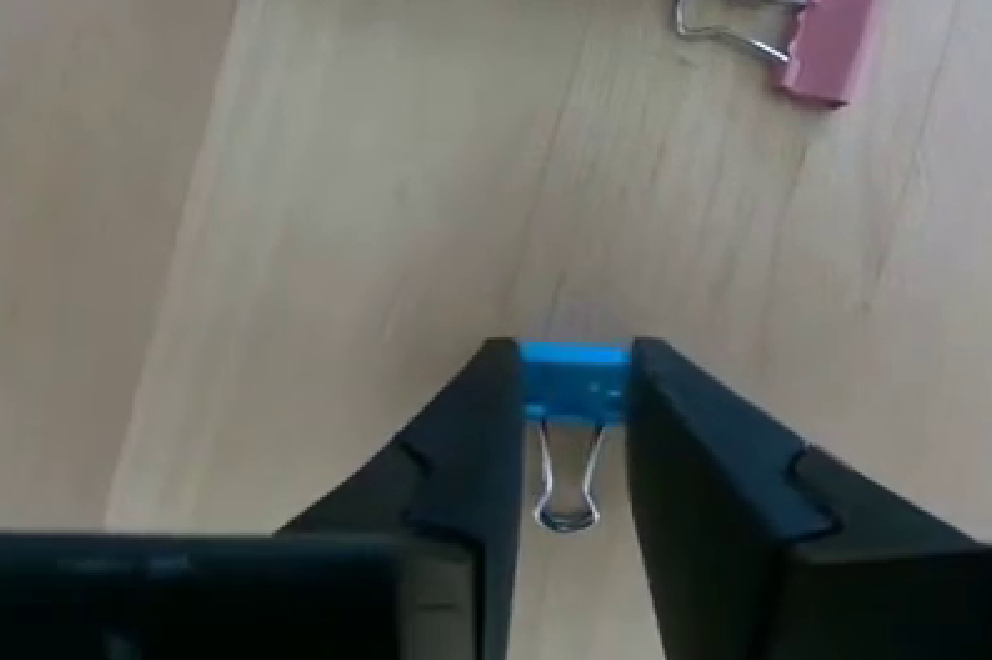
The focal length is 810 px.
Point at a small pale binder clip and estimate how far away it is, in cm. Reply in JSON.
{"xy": [823, 58], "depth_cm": 9.9}
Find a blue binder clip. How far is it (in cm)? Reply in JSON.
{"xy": [573, 373], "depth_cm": 10.0}
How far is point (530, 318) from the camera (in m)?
0.103
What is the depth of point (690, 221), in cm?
10.2
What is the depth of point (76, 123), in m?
0.104
